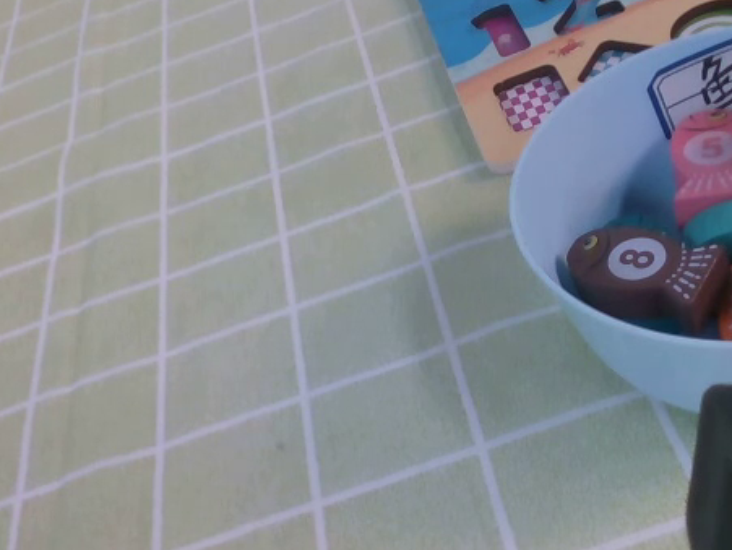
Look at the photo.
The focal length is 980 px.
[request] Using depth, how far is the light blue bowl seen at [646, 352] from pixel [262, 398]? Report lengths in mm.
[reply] Looks like 149 millimetres.
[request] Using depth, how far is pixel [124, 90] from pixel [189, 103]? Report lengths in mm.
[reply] Looks like 52 millimetres.
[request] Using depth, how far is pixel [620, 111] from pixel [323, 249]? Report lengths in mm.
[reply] Looks like 133 millimetres.
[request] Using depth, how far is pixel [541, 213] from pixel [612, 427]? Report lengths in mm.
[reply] Looks like 71 millimetres.
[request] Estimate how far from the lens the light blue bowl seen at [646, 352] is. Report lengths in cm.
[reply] It's 26.2 centimetres away.
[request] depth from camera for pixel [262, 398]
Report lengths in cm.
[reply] 35.6 centimetres from the camera.
